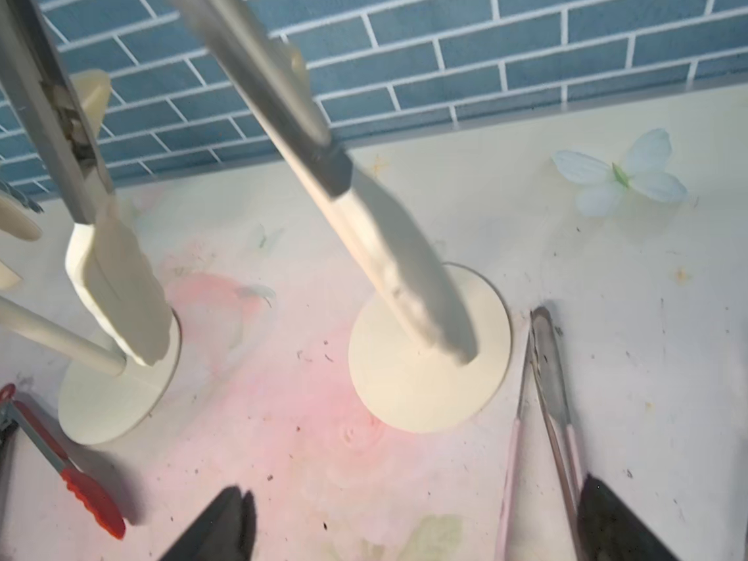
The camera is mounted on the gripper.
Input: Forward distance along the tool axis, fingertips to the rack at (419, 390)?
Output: about 21.4 cm
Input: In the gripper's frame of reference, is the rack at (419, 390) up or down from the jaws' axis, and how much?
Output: down: 17.3 cm
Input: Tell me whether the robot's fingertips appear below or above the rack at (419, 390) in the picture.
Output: below
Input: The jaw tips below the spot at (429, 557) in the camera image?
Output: no
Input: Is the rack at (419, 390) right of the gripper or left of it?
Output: right
